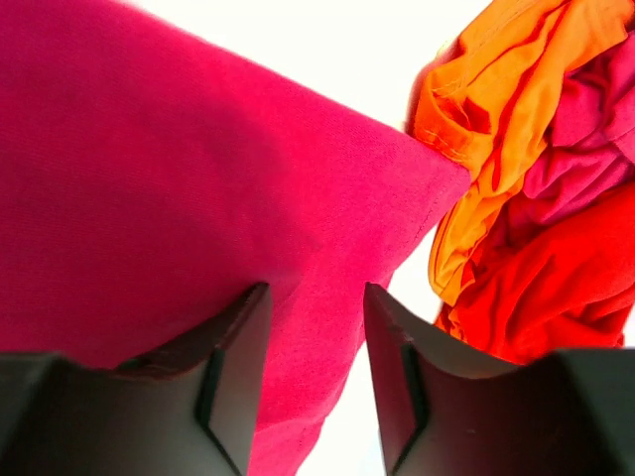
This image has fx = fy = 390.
Q1. Not the pixel distance, the real one: how far is the spot at pixel <595, 141> from the spot at pixel <191, 65> in cm? Digits only.
A1. 26.6

Q2. How far does the spot at pixel <595, 141> lie from the point of view of this shot in cm? Digits only.
A2. 25.0

Q3. If I'm looking through this camera, how far away is the spot at pixel <350, 249> in cm? Digits only.
A3. 16.4

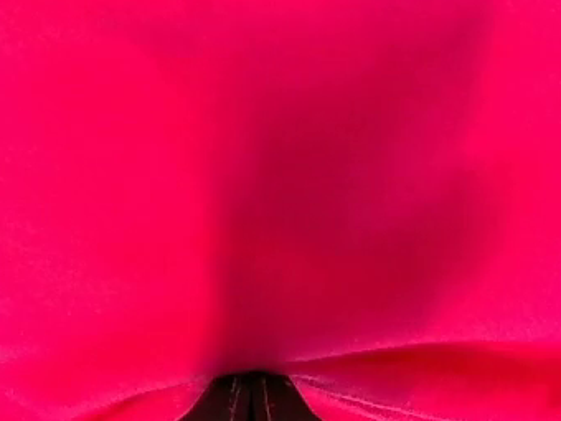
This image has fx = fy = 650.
Q4. Not the pixel distance, the real one: how far is the spot at pixel <159, 397> from the spot at pixel <271, 377> in cm? Digits only.
A4. 2.7

Q5. How far does the spot at pixel <315, 91> lie from the point of view of this shot in cm? Digits only.
A5. 9.6

Q6. If I'm looking through this camera, how far away is the spot at pixel <271, 377> in cm? Digits only.
A6. 12.6

